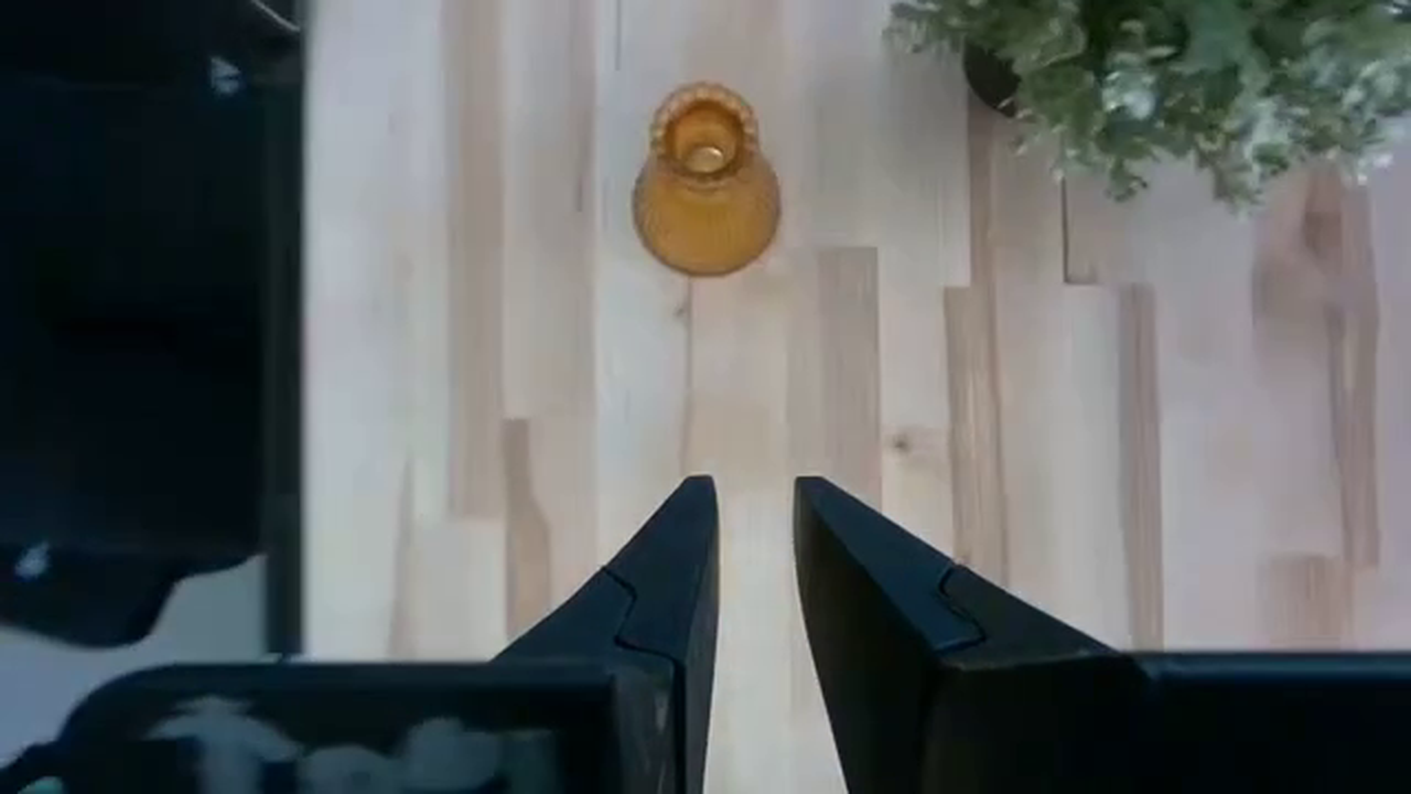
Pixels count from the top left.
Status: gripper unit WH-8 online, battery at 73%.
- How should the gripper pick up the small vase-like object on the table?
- Close the fingers gently around its sides and keep it upright when lifting, as it looks like glass and could break.
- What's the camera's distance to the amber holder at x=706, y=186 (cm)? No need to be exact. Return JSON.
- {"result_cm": 27}
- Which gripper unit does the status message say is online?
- Unit WH-8.
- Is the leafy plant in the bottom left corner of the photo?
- No, the leafy plant is in the top right corner.
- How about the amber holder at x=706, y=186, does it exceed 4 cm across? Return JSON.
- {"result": true}
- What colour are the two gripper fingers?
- The gripper fingers are black.
